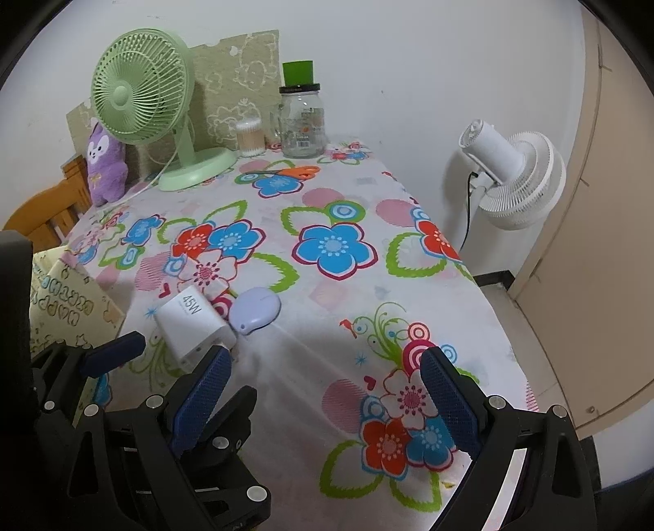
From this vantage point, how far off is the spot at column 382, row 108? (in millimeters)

481 mm.

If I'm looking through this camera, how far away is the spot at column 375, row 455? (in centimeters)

11.9 cm, roughly.

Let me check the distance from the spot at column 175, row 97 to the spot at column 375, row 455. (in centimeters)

About 46.1 cm apart.

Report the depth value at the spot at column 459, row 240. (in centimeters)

I'd say 83.2 cm.

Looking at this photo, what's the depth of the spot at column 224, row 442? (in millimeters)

80 mm, roughly.

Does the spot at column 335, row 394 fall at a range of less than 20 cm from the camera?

Yes

